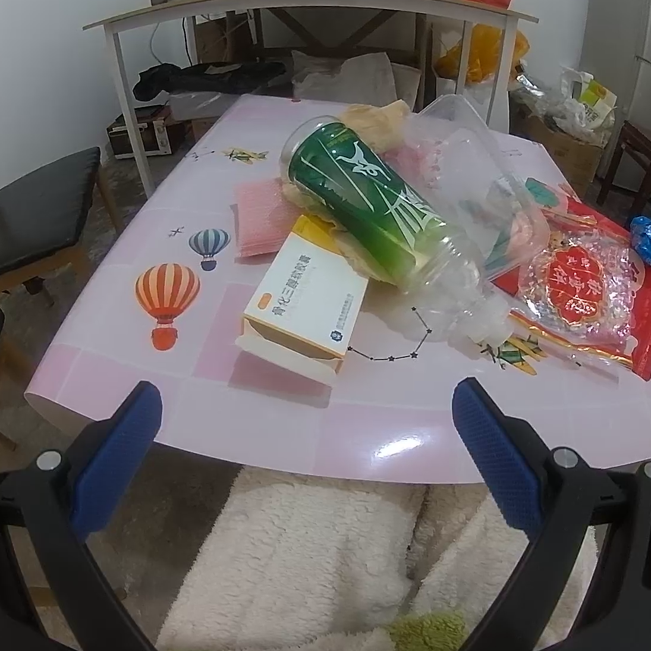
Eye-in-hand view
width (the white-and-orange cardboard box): 7.4 centimeters
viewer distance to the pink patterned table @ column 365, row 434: 22.3 centimeters
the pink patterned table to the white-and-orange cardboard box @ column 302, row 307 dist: 9.7 centimeters
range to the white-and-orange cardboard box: 25.6 centimeters
